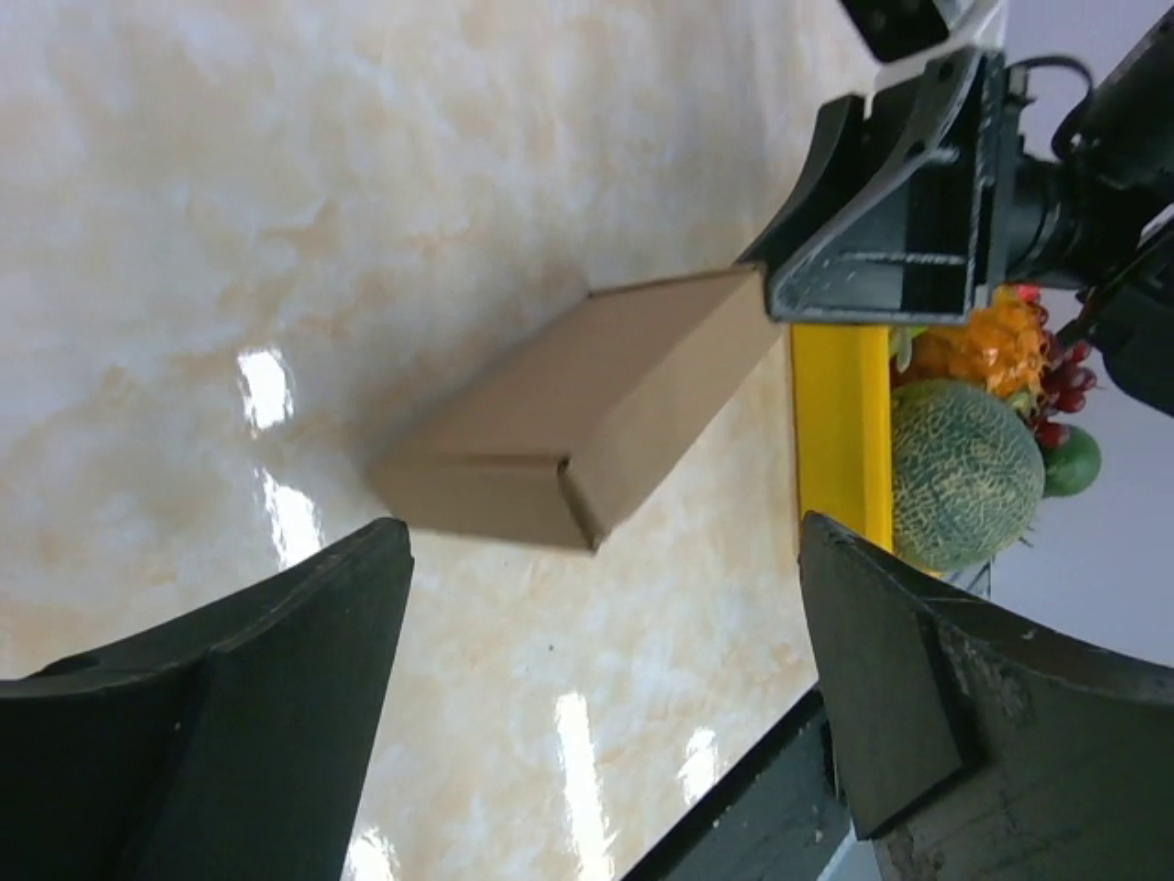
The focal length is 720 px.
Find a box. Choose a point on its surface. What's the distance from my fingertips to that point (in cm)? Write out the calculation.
Where the fingertips would meet: at (600, 534), depth ≈ 14.9 cm
Box: at (553, 448), depth ≈ 18.4 cm
Ahead = object depth − fingertip depth = 18.4 − 14.9 = 3.5 cm
Right of the fingertips ≈ -1.2 cm
Down from the fingertips ≈ -1.7 cm
Straight-line distance = √(ahead² + right² + down²) = √(3.5² + (-1.2)² + (-1.7)²) = 4.1 cm
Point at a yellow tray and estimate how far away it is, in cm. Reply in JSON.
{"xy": [837, 358], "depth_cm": 41.6}
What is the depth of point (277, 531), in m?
0.215
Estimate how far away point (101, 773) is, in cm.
6.0
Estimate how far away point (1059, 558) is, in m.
0.741
